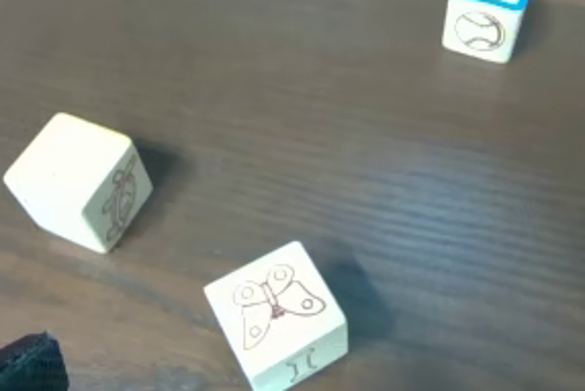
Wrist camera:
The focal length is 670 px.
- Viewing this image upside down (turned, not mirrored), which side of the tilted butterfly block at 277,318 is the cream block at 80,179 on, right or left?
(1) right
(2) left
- (1)
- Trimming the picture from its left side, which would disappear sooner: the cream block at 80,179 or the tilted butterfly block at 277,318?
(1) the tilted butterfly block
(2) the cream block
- (2)
